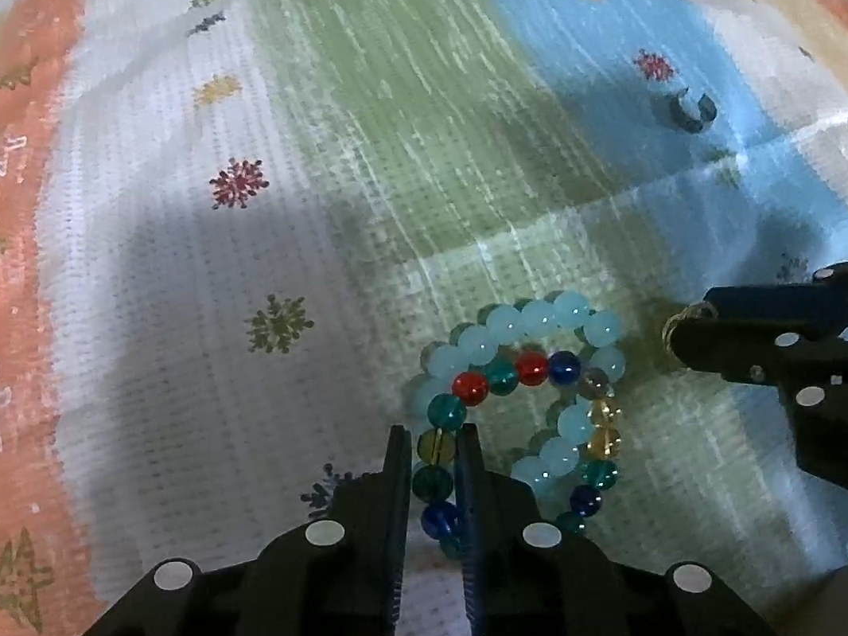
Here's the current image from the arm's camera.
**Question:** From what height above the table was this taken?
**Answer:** 0.140 m

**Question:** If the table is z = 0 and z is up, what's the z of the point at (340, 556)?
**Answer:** 0.058 m

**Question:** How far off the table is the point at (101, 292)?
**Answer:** 0.000 m

